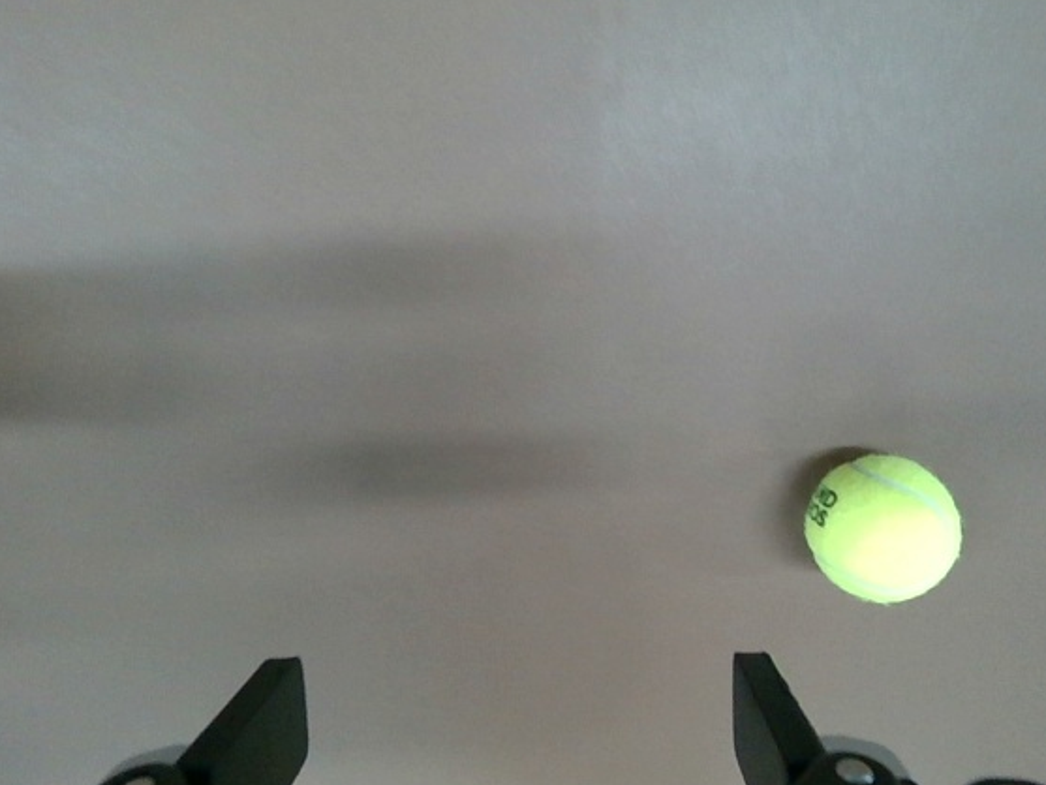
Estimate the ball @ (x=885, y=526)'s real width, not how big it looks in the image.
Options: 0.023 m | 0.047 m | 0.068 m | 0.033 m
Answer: 0.068 m
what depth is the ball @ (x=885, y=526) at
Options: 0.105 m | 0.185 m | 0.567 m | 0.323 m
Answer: 0.323 m
